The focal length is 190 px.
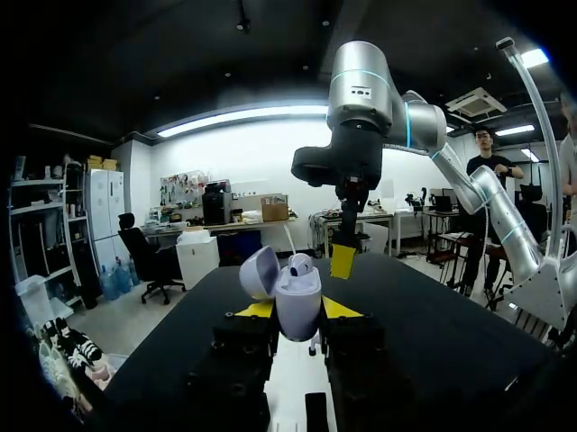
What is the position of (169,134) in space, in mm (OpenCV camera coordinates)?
(-2364, -1655, 2506)

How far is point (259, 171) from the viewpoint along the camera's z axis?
298.1 cm

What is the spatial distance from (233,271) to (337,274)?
1.758ft

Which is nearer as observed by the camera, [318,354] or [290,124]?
[318,354]

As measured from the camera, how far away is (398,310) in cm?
33.4

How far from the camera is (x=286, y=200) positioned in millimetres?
2500

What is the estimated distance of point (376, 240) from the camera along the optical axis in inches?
108.57

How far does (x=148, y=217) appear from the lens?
2.790 metres

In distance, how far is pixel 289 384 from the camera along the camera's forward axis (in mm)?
179

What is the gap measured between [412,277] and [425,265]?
238.0 cm

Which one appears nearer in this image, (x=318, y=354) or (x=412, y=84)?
(x=318, y=354)

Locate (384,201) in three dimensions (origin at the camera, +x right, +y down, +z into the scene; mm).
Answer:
(1234, -382, 2642)

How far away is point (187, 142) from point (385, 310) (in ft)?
12.753

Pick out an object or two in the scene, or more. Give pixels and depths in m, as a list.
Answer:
- earbud case [297,302]: 0.092 m
- case lid [260,272]: 0.099 m

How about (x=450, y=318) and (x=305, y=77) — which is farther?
(x=305, y=77)

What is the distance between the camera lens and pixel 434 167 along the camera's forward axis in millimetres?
3102

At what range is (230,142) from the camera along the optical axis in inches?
115.15

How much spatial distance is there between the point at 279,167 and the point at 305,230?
3.684 feet
